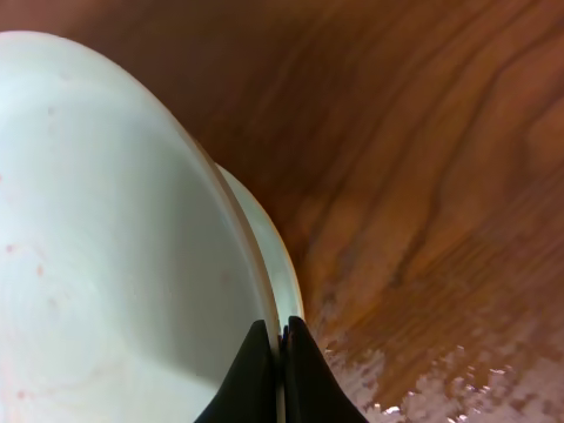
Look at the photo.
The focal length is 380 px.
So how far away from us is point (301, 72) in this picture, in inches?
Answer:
7.5
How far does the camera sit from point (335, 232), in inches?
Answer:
7.2
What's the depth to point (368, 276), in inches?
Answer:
7.0
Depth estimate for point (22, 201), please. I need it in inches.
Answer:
5.0
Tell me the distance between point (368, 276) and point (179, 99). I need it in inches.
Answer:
5.4
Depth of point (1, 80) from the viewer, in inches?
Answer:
4.6
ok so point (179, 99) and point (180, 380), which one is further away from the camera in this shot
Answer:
point (179, 99)
